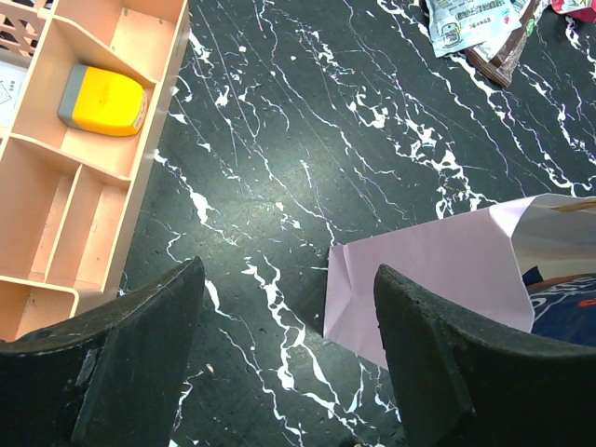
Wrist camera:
Using depth, how far is point 411,429 from point 282,177? Reply in plain English. -> Point 411,429 and point 282,177 are 25.4 cm apart.
is point 188,310 more distant from the lens than point 270,284
True or false? -> false
What is the direct line distance between point 188,310 and point 264,248? Reply in plain English. -> Taking depth into account, point 188,310 and point 264,248 are 19.0 cm apart.
Where along the depth axis is point 90,270, counting from the camera? Reply in plain English. -> The estimated depth of point 90,270 from the camera is 27.6 cm.
Order point 411,429 and point 282,177 by distance to the camera: which is closest? Reply in plain English. -> Of point 411,429 and point 282,177, the shallower in depth is point 411,429.
If I'm looking through this camera, how far away is point 486,82? Reply in plain English. -> Point 486,82 sits 39.4 cm from the camera.
How much distance separates the camera from point 264,248? Reply in plain English. -> The camera is separated from point 264,248 by 31.8 cm.
Point 486,82 is how far from point 270,284? Reply in plain English. -> As the crow flies, point 270,284 to point 486,82 is 32.0 cm.
